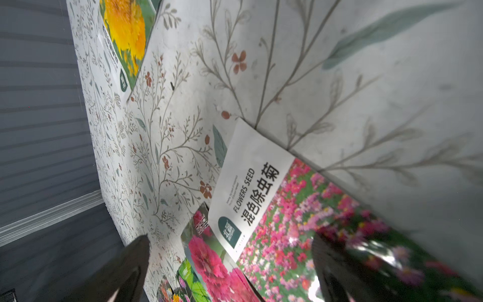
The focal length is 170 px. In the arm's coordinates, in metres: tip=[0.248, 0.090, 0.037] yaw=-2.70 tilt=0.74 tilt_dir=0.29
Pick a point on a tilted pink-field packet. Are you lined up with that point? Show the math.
Tilted pink-field packet: pixel (274, 222)
Where the gripper would land if it went straight down: (265, 214)
Error right in the image ~ 0.006 m
Error up in the image ~ -0.003 m
Image right, in the arm's axes = (cos(yaw), sin(yaw)) = (cos(-2.70), sin(-2.70)) = (-0.904, -0.427)
Image up, in the arm's axes = (-sin(yaw), cos(yaw)) = (0.427, -0.904)
Move = error right * image right + error up * image up = 0.006 * (-0.904, -0.427) + (-0.003) * (0.427, -0.904) = (-0.007, 0.000) m
New position = tip + move = (0.248, 0.090) + (-0.007, 0.000) = (0.241, 0.090) m
Distance to move = sqrt((-0.007)**2 + 0.000**2) = 0.007 m
Lined up (within 0.02 m)? 0.007 < 0.02, so yes
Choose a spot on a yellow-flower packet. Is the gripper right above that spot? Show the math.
Yellow-flower packet: pixel (125, 39)
Where the gripper would land if it went straight down: (265, 214)
Error right in the image ~ -0.196 m
Error up in the image ~ 0.121 m
Image right, in the arm's axes = (cos(yaw), sin(yaw)) = (cos(-2.70), sin(-2.70)) = (-0.904, -0.427)
Image up, in the arm's axes = (-sin(yaw), cos(yaw)) = (0.427, -0.904)
Move = error right * image right + error up * image up = -0.196 * (-0.904, -0.427) + 0.121 * (0.427, -0.904) = (0.229, -0.026) m
New position = tip + move = (0.248, 0.090) + (0.229, -0.026) = (0.477, 0.064) m
Distance to move = sqrt(0.229**2 + (-0.026)**2) = 0.230 m
Lined up (within 0.02 m)? 0.230 >= 0.02, so no
